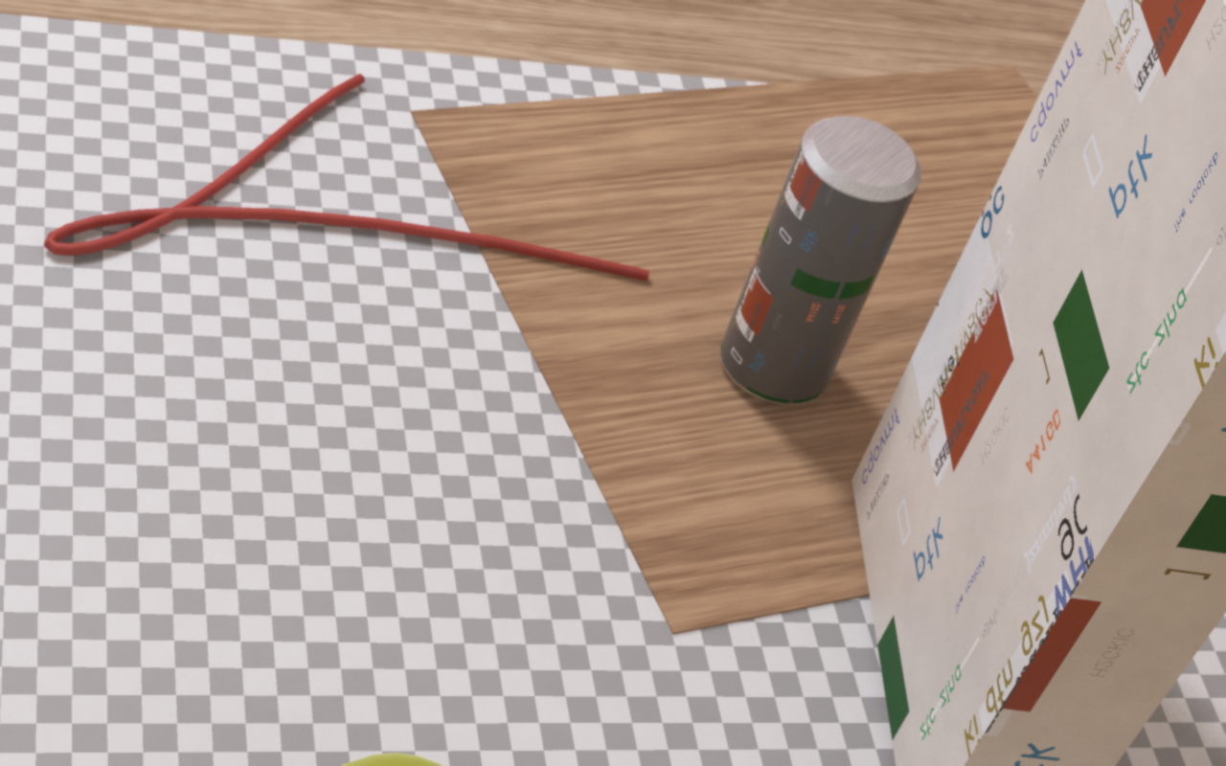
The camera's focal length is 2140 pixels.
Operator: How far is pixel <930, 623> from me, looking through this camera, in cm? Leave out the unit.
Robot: 83.6
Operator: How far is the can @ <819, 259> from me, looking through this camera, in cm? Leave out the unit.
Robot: 91.3
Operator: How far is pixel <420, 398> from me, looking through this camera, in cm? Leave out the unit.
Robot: 93.0
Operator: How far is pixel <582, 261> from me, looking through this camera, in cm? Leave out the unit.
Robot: 100.9
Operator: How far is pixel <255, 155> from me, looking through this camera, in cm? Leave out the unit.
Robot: 100.3
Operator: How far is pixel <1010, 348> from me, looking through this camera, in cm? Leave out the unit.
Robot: 79.5
